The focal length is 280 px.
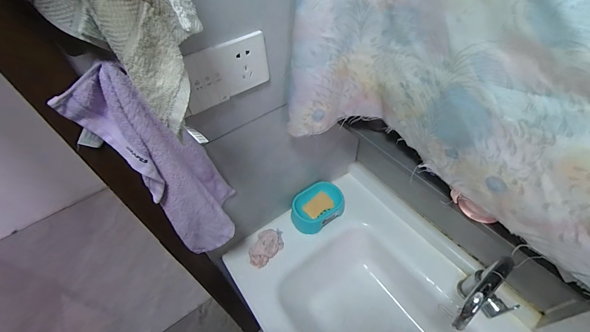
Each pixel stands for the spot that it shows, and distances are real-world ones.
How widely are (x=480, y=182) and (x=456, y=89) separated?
13.8 centimetres

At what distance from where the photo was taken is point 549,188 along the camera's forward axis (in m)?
0.33

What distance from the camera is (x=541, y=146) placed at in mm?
325

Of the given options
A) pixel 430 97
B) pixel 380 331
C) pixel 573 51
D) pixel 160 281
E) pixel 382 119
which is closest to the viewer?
pixel 573 51

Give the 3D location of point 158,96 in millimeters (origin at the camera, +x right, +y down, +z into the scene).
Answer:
(-139, -71, 286)

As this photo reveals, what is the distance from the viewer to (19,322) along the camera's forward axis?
1263 mm

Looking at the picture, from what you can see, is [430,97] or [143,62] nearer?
[143,62]

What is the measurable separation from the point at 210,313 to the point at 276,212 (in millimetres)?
904

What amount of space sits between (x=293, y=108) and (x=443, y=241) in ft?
1.79

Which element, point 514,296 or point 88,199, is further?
point 88,199

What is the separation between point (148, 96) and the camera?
0.28 meters

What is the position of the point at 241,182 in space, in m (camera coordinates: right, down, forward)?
(-0.127, 0.039, 0.665)

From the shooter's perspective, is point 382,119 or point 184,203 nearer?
point 184,203

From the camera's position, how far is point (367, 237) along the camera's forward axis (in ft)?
2.77

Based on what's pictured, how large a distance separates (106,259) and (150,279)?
34.6cm

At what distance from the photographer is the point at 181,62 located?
300mm

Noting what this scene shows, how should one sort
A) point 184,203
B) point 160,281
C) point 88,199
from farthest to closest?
point 88,199, point 160,281, point 184,203

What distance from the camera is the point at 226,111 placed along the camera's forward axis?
50.4 centimetres

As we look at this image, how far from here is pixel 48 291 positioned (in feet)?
4.62

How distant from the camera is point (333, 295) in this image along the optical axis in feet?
2.64

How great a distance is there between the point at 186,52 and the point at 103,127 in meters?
0.15

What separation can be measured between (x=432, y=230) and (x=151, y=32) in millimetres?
783

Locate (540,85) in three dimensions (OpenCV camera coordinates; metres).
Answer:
(0.263, -0.086, 0.300)
